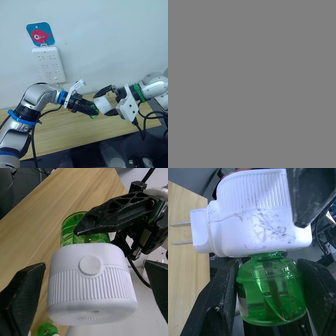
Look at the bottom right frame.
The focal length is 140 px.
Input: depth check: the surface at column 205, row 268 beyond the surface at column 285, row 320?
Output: yes
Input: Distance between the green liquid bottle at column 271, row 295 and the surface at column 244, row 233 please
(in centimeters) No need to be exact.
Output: 4 cm
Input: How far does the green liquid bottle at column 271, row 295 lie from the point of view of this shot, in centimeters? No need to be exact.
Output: 7 cm
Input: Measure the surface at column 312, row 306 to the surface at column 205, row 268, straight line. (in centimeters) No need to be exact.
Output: 30 cm
